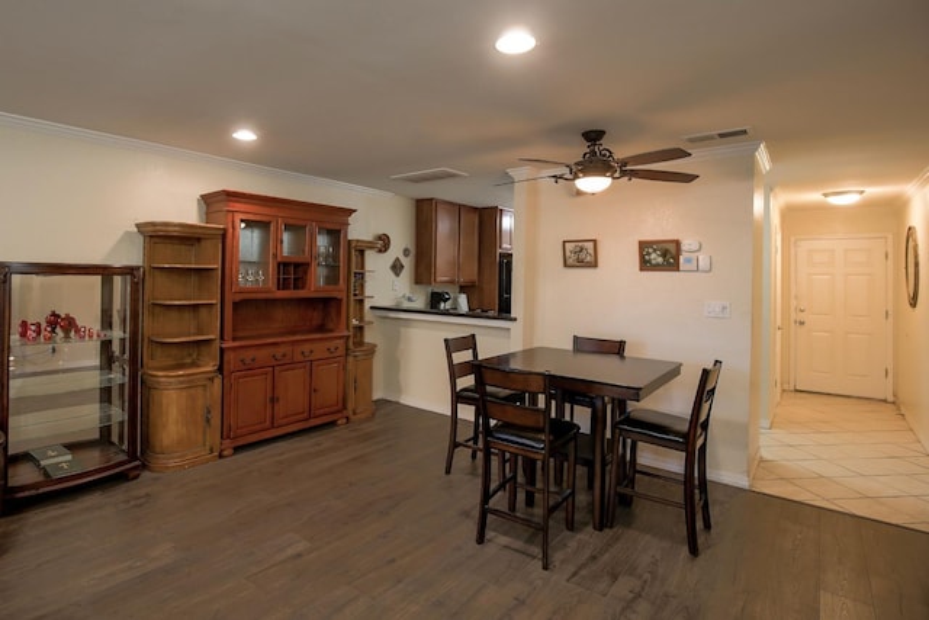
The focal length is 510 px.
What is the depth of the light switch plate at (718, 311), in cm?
370.7
